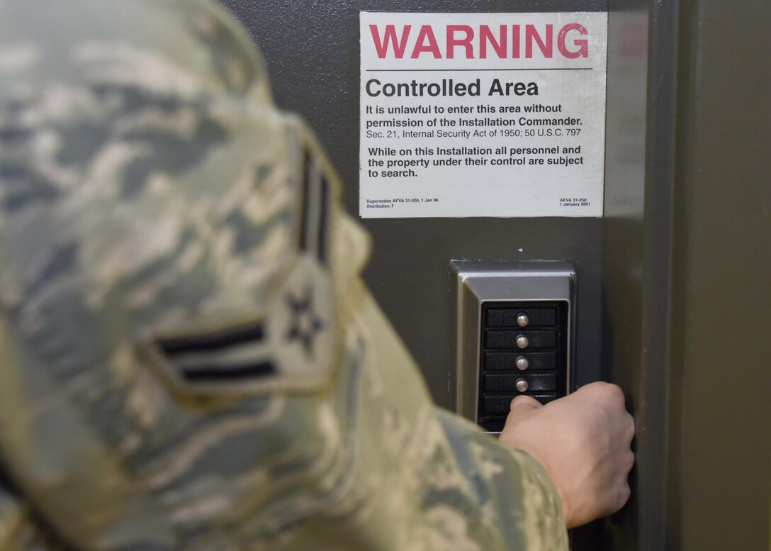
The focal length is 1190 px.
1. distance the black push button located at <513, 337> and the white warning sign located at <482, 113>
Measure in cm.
15.4 centimetres
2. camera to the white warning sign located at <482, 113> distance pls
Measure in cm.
80.0 centimetres
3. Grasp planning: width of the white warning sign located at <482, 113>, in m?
0.164 metres
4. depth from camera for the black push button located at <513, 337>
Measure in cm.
81.3 centimetres
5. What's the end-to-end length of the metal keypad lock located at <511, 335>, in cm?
11.9 centimetres
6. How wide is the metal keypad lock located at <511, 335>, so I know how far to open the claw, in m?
0.080 metres
